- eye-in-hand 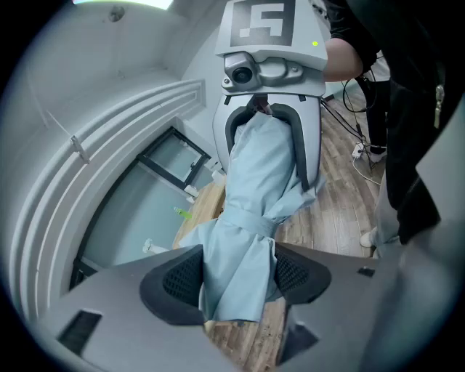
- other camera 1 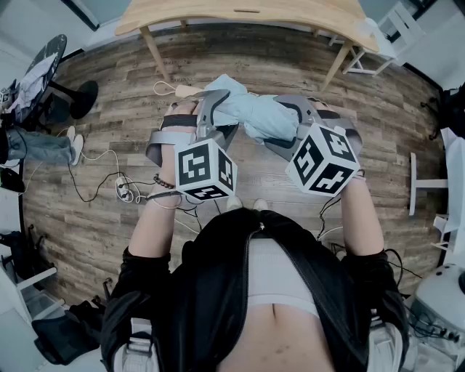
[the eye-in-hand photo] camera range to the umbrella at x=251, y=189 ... 9.1 cm.
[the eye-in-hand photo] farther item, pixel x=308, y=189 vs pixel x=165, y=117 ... Pixel x=165, y=117.
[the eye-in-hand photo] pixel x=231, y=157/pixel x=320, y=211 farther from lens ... Pixel x=320, y=211.
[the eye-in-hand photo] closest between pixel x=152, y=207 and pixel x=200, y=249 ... Pixel x=200, y=249.
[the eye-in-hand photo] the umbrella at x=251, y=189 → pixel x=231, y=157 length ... 4.7 cm.
